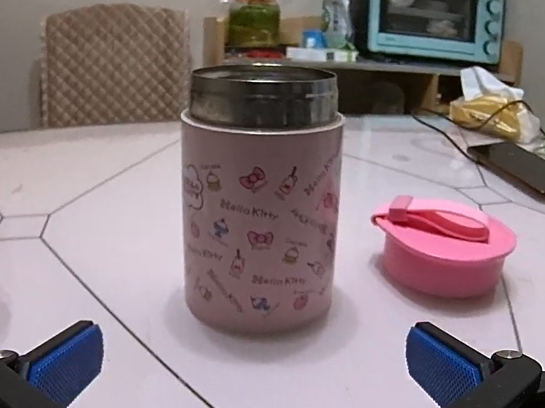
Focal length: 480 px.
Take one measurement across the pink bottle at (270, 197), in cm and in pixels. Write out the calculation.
Real size: about 8.0 cm
Edges: (181, 197), (339, 197)
Apparent size = 339 - 181 = 158 px
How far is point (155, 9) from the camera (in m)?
1.230
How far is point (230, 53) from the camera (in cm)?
117.3
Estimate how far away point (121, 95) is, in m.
1.263
